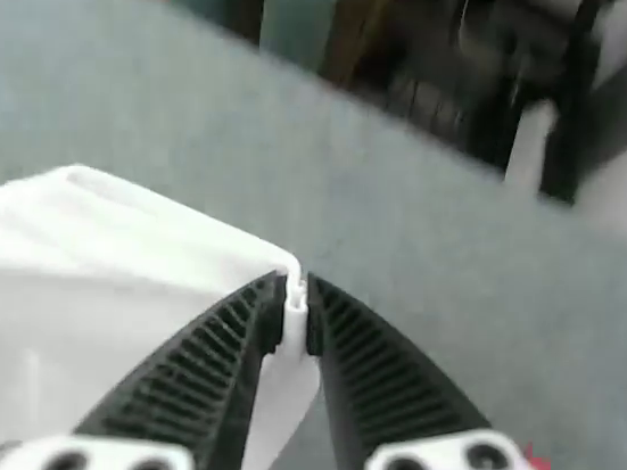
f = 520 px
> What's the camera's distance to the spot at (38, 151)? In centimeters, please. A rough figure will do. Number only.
35
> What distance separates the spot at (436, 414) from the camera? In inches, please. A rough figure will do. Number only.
3
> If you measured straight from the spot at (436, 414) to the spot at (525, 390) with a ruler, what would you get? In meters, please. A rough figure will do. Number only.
0.31
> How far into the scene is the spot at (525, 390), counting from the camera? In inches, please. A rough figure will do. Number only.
14
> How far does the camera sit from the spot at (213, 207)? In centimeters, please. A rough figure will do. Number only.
36
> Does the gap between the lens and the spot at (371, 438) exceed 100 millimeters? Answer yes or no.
No
